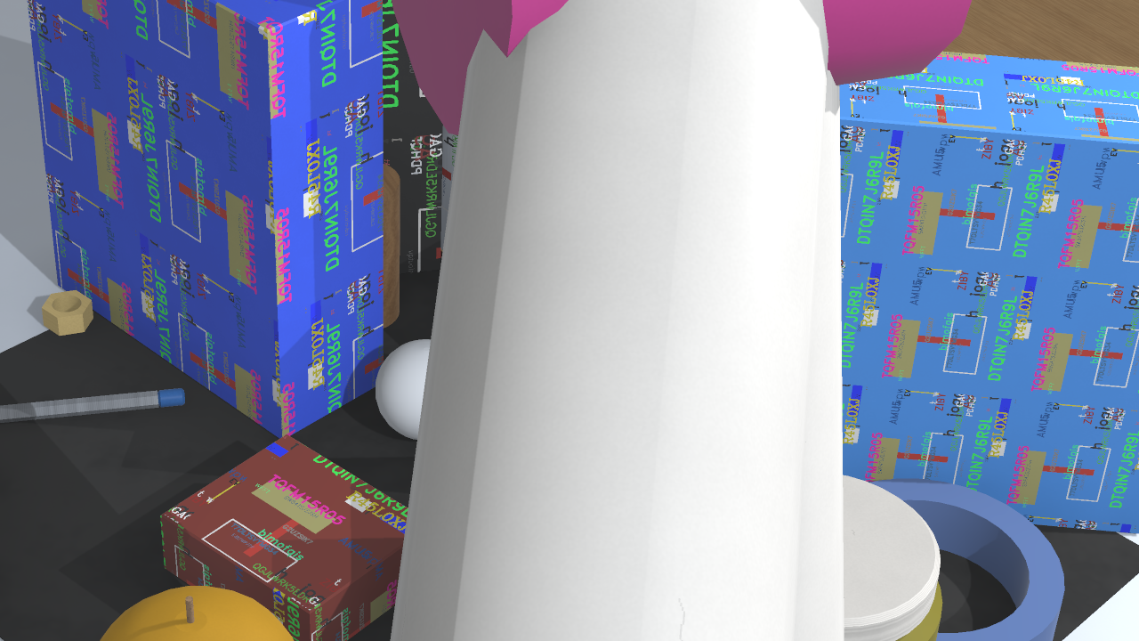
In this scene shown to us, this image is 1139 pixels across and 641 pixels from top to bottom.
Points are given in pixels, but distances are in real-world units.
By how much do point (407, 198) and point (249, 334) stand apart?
12.9 centimetres

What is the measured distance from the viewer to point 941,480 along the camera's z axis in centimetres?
90.0

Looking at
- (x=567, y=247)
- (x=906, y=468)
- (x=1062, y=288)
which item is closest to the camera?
(x=567, y=247)

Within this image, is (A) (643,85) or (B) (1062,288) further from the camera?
(B) (1062,288)

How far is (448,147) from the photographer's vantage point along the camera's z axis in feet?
3.303

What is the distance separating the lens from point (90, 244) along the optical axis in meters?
0.975

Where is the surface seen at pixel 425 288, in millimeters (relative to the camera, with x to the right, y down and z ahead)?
(-67, -15, 1026)

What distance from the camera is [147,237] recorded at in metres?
0.938

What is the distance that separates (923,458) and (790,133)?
1.618ft

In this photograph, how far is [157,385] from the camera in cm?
95.8

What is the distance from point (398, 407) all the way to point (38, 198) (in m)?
0.265

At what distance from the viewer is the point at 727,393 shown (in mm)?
390

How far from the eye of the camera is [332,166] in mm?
876

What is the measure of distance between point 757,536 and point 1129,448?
532 mm

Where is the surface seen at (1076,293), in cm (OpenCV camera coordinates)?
(19.4, -1.0, 84.1)

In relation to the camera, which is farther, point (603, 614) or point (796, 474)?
point (796, 474)

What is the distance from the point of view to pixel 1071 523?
90.7 cm

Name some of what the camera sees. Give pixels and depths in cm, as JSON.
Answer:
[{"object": "nut", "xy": [67, 312], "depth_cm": 98.0}]
